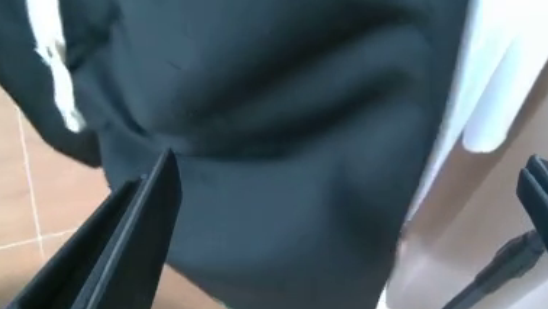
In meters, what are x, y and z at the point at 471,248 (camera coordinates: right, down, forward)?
(0.413, 0.196, 0.930)

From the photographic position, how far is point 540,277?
0.726 m

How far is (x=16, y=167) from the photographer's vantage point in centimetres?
135.4

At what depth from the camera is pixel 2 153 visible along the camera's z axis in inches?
54.00

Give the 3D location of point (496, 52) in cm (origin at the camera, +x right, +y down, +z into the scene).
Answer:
(30.4, -13.8, 62.4)

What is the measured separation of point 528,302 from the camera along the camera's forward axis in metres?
0.766

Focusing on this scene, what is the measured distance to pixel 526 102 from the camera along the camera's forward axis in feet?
2.185

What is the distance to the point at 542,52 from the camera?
586 millimetres

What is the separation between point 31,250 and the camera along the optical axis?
1.216m

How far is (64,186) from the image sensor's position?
1345 mm

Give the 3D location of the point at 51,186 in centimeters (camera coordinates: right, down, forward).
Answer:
(-60.7, 9.1, 133.7)

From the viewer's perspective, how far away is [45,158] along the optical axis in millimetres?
1389
